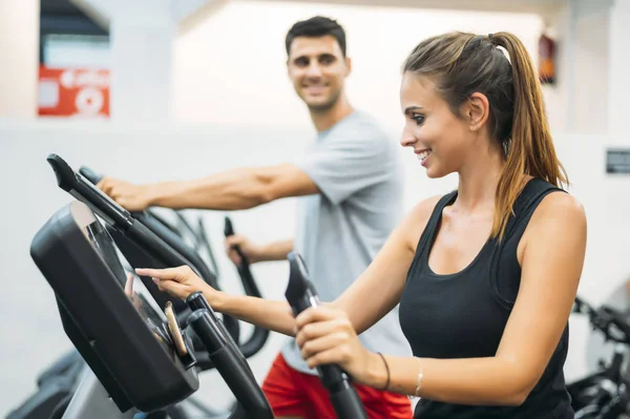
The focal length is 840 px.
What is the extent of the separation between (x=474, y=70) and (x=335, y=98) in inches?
39.7

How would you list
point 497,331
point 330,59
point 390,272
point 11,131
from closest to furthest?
1. point 497,331
2. point 390,272
3. point 330,59
4. point 11,131

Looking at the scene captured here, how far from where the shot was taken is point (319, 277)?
89.0 inches

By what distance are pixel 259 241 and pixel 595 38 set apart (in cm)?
239

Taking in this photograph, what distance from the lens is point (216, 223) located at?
4355 millimetres

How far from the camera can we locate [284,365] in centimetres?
229

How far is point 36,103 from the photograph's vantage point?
245 inches

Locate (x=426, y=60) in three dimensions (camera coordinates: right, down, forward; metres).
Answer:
(0.19, -0.26, 1.45)

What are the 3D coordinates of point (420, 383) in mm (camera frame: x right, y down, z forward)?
(143, 236, 1138)

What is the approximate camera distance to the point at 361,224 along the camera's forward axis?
7.45 ft

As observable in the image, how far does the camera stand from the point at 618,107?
4.91 m

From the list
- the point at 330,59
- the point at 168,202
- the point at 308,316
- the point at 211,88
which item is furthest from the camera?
the point at 211,88

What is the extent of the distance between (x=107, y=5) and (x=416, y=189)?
1919 millimetres

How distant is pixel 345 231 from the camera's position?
226 centimetres

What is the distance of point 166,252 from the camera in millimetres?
1599

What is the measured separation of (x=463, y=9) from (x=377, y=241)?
322cm

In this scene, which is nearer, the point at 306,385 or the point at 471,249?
the point at 471,249

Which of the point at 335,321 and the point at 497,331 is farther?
the point at 497,331

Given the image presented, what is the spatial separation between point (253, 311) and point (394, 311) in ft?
2.15

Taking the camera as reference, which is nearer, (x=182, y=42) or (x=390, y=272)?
(x=390, y=272)

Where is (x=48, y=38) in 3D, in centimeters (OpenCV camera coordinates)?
(-255, -164, 805)

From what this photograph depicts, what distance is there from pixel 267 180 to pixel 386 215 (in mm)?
342

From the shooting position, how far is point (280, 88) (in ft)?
20.7
